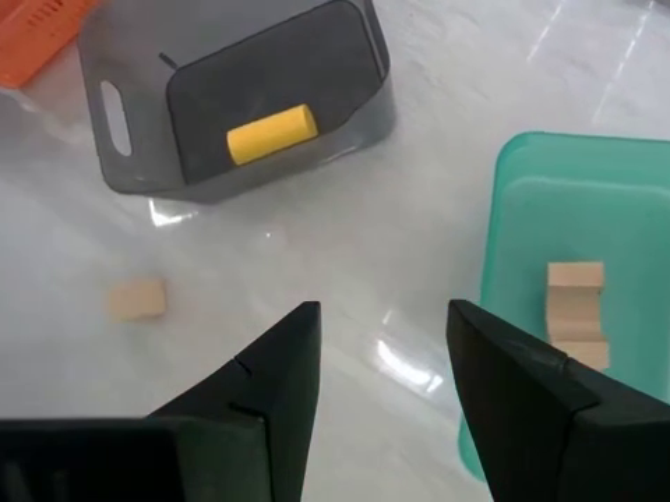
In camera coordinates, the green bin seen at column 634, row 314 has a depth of 272 mm.
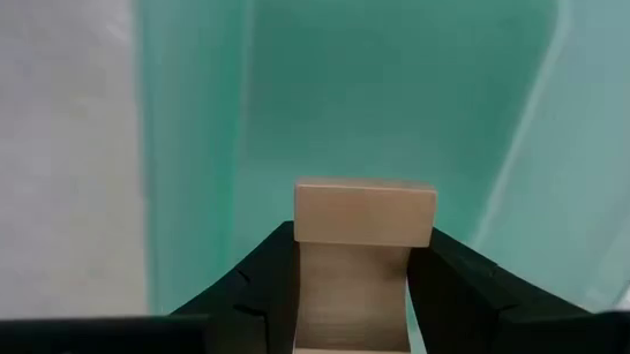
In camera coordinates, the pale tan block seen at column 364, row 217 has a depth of 83 mm.
